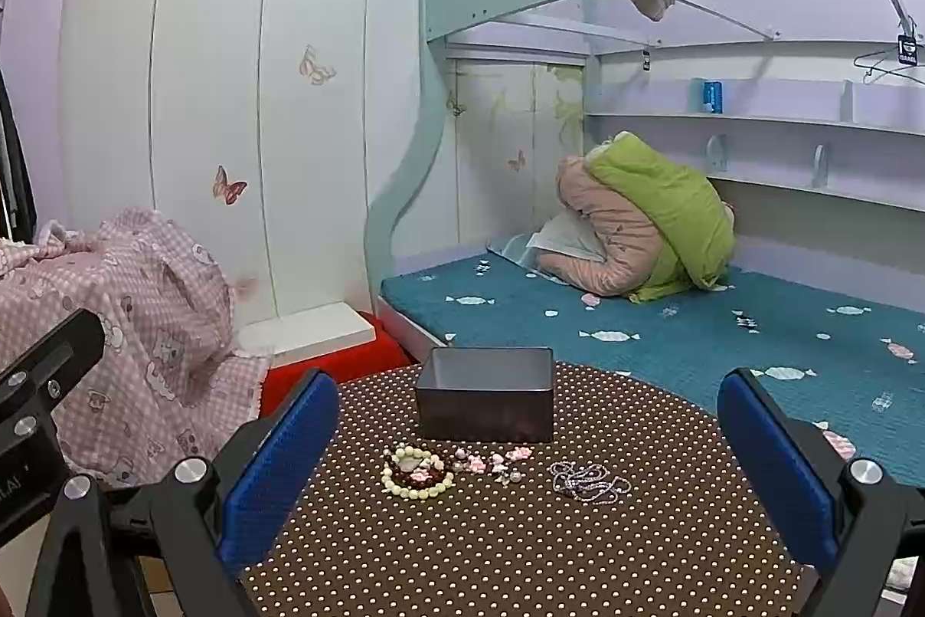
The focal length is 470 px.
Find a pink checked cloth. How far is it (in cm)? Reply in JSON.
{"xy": [168, 392], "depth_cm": 71.0}
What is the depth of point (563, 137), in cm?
223.3
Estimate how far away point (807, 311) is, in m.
1.36
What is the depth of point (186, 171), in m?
1.25
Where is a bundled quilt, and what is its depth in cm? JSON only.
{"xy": [658, 219], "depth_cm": 152.4}
